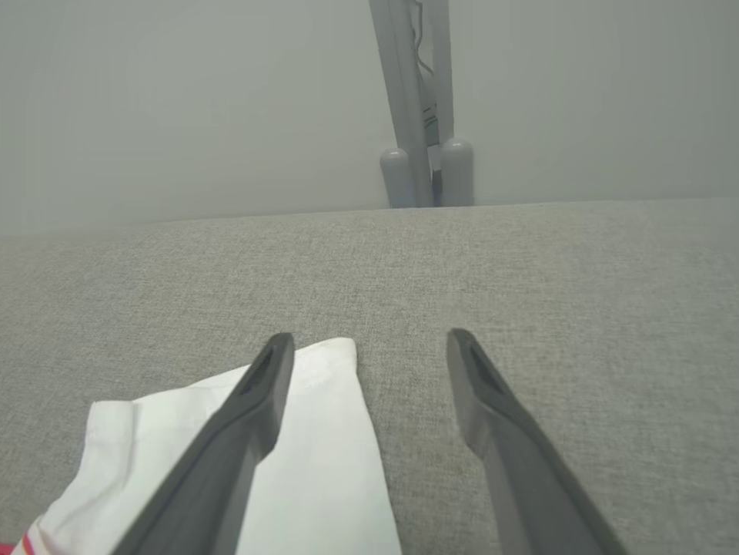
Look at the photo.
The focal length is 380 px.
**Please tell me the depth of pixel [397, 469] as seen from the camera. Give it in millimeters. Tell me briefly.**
Seen from the camera, pixel [397, 469] lies at a depth of 137 millimeters.

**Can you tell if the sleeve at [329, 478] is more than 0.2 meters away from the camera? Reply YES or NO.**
NO

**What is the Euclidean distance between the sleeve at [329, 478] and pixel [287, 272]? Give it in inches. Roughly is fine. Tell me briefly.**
As the crow flies, the sleeve at [329, 478] to pixel [287, 272] is 5 inches.

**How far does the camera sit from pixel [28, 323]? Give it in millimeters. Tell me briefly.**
The distance between the lens and pixel [28, 323] is 236 millimeters.

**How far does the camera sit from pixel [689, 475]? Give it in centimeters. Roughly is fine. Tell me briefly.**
From the lens, pixel [689, 475] is about 12 centimeters away.

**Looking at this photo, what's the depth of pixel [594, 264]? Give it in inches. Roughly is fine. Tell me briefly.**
From the lens, pixel [594, 264] is about 7 inches away.

